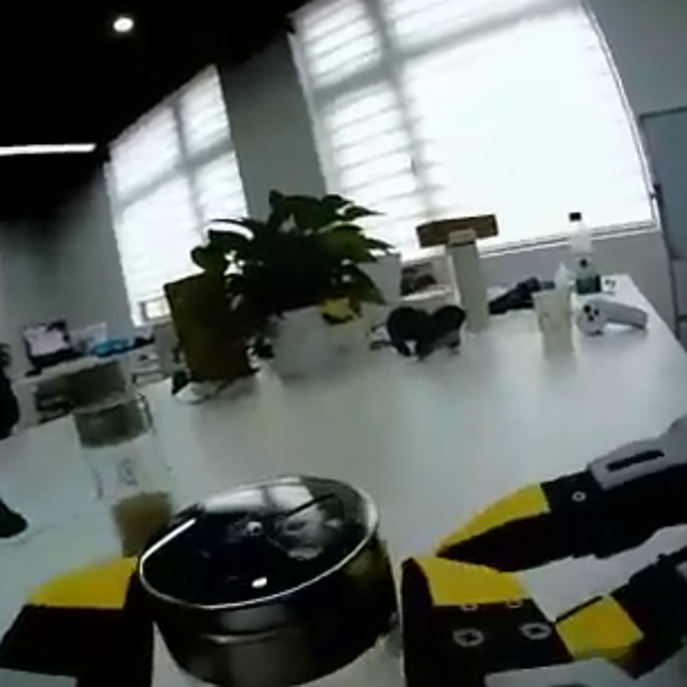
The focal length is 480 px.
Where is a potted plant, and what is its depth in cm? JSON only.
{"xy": [290, 267], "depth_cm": 89.5}
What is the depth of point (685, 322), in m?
1.358
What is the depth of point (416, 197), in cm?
233.0
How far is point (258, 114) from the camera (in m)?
2.768
